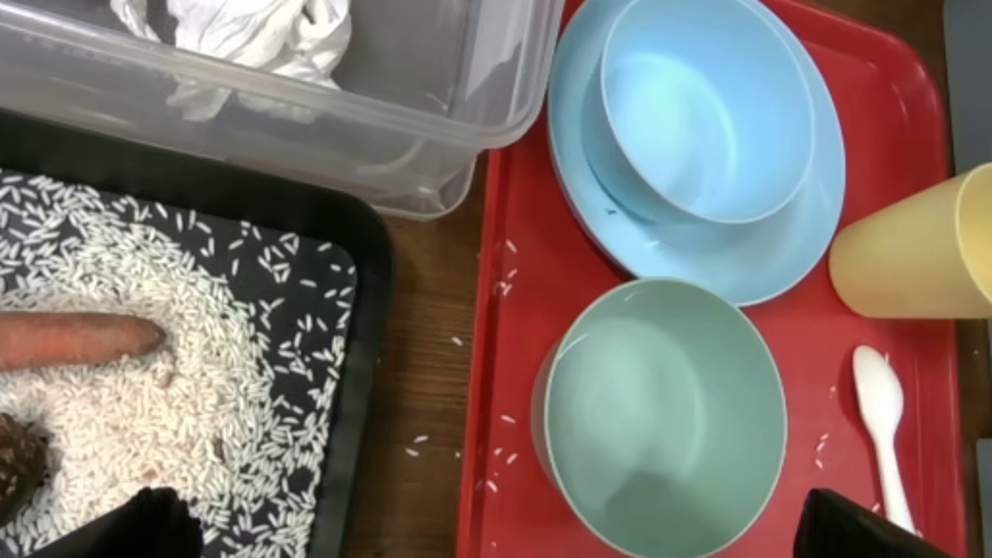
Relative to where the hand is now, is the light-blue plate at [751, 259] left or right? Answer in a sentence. For alignment with the light-blue plate at [751, 259], the direction of travel is right.
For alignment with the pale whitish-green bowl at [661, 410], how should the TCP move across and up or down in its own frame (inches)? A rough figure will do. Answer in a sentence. The sideways and vertical offset from the gripper's axis to the pale whitish-green bowl at [661, 410] is 3 in right and 5 in down.
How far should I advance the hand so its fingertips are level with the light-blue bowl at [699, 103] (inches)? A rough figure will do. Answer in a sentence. For the fingertips to be even with the light-blue bowl at [699, 103], the arm must advance 11 in.
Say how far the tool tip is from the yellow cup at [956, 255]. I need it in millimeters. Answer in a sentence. Right now, the yellow cup at [956, 255] is 289 mm from the gripper tips.
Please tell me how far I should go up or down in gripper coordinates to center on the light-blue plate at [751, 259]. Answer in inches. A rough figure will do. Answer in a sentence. For the arm to point straight at the light-blue plate at [751, 259], its up/down shift in the tool frame is 2 in down.
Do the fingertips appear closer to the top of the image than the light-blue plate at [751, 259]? No.
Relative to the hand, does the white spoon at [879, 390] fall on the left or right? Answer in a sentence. The white spoon at [879, 390] is positioned to the gripper's right.
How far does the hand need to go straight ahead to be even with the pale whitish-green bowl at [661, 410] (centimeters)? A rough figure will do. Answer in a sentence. Along the gripper's pointing direction, the pale whitish-green bowl at [661, 410] lies ahead of the fingertips by 19 cm.
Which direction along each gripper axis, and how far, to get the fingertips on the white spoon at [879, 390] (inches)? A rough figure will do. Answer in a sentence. In the gripper's own frame, the offset from the fingertips to the white spoon at [879, 390] is 9 in right, 5 in down and 9 in forward.
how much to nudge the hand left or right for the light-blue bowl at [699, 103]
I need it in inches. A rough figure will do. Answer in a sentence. The side offset from the fingertips to the light-blue bowl at [699, 103] works out to 4 in right.
